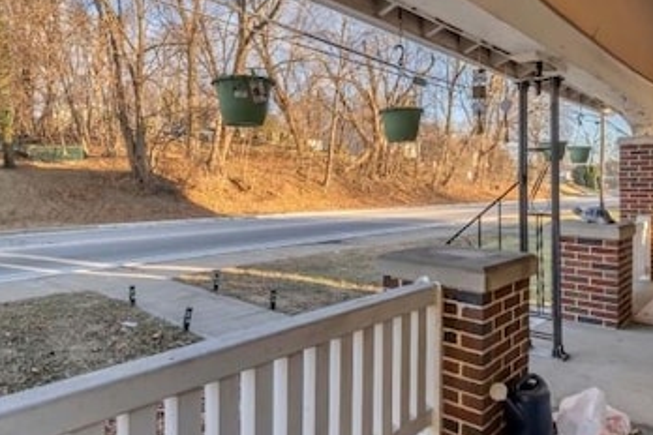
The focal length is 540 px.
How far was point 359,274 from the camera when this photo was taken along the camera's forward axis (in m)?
7.80

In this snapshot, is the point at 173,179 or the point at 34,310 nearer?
the point at 34,310

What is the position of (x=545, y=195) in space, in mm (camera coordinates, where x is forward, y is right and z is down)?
(23425, 9672, -989)

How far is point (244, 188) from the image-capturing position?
18.9 m

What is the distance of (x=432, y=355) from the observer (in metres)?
2.75

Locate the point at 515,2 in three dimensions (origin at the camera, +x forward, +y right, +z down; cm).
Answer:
(290, 105, -120)

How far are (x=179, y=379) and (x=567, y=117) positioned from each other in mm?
13521

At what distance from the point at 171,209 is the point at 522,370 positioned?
1395 centimetres

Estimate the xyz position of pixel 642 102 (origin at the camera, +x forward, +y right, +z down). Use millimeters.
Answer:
(5446, 3297, -1208)

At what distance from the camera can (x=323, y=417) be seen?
2.18m

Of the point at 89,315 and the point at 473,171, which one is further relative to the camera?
the point at 473,171

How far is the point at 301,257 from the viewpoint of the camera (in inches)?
365

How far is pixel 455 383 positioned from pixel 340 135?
64.1 ft

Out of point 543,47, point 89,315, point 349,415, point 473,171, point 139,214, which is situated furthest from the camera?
point 473,171

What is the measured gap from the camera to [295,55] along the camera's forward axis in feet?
51.5

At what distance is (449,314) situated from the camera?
2.74m

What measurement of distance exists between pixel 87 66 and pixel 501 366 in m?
15.9

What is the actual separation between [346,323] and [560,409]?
4.64 feet

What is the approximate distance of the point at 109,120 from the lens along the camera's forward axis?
1738cm

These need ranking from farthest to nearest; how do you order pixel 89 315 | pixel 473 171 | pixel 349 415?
pixel 473 171 → pixel 89 315 → pixel 349 415

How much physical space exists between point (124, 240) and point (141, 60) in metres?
5.66

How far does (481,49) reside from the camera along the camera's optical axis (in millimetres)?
3913

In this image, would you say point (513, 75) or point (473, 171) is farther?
point (473, 171)
